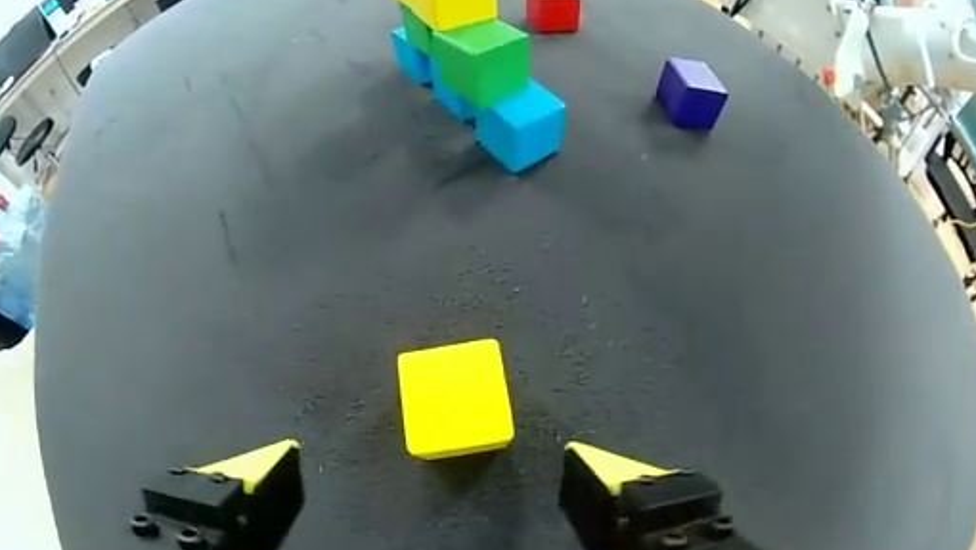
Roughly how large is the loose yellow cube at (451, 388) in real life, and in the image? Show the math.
True span ≈ 3.2 cm
Edge pixels: (444, 345), (463, 454)
Span in pixels = sqrt((463 - 444)^2 + (454 - 345)^2) = 111 px
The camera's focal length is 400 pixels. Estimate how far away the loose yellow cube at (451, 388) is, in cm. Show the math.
Depth = focal length * true span / span in pixels = 400 * 3.2 / 111 = 11.5 cm
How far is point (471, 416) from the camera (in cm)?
10.9
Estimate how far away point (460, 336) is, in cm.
15.1
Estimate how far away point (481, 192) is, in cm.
17.9
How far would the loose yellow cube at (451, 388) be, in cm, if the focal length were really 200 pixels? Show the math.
Depth = focal length * true span / span in pixels = 200 * 3.2 / 111 = 5.8 cm
